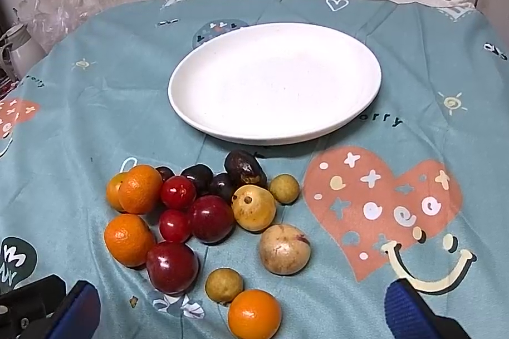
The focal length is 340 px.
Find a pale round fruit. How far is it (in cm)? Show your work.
Pixel: (284, 248)
Edge pixels: (258, 249), (311, 249)
Size in the image = 311 - 258 = 53 px
Real size ~ 4.0 cm
Distance from the camera = focal length * real size / size in the image = 340 * 4.0 / 53 = 25.7 cm
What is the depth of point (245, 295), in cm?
23.0
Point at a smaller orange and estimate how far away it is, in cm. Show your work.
Pixel: (253, 313)
Edge pixels: (230, 305), (278, 328)
Size in the image = sqrt((278 - 230)**2 + (328 - 305)**2) = 53 px
Real size ~ 3.7 cm
Distance from the camera = focal length * real size / size in the image = 340 * 3.7 / 53 = 23.7 cm
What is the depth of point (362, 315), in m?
0.229
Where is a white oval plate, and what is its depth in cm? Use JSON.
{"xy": [265, 82], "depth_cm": 42.0}
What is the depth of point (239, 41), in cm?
46.8
